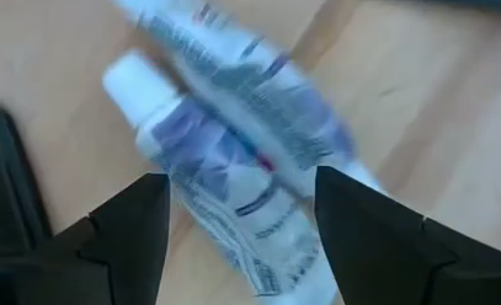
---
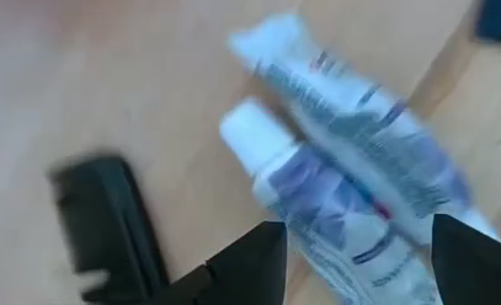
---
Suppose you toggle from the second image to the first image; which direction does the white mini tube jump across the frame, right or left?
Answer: Left
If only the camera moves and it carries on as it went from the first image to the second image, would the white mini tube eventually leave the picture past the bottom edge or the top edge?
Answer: The bottom edge
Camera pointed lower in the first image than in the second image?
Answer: Yes
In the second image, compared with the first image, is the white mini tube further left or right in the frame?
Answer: Right
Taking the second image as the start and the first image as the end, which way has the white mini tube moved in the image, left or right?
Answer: Left
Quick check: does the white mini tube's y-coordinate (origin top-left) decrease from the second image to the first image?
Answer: Yes
